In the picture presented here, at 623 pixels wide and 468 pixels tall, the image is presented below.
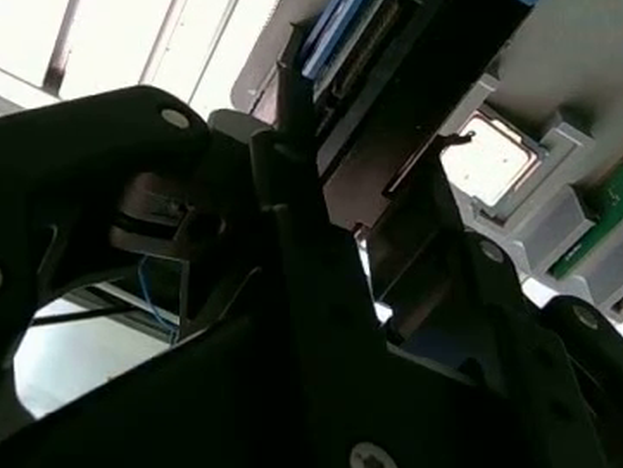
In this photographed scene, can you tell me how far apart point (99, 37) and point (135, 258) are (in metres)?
0.209

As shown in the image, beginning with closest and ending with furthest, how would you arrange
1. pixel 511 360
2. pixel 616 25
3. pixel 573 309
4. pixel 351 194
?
pixel 511 360
pixel 573 309
pixel 351 194
pixel 616 25

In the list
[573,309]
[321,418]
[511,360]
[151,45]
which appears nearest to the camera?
[321,418]

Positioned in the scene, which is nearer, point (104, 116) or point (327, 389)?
point (327, 389)

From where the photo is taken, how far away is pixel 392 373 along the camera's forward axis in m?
0.079

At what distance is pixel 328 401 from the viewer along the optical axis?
71 mm

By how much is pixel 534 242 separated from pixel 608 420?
0.676 feet

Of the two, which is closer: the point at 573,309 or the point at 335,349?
the point at 335,349

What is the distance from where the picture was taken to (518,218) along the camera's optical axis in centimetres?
29.9

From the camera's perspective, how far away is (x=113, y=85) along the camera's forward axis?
0.987 feet

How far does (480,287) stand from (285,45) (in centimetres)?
19.5

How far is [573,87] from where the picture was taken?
0.886ft

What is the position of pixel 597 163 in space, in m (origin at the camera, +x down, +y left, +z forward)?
(-0.030, -0.119, 0.286)

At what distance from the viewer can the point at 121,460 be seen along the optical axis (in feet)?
0.208

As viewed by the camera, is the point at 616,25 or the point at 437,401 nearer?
the point at 437,401

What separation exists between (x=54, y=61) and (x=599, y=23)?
228 millimetres

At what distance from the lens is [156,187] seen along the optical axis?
0.342 ft

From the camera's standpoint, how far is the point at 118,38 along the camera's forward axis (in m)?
0.288

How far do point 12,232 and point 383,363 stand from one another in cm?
4.5

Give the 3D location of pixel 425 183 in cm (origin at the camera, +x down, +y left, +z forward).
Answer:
(-1.0, -2.3, 14.1)

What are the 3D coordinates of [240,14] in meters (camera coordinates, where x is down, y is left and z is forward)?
(-0.090, 0.029, 0.276)

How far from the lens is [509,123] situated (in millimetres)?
278
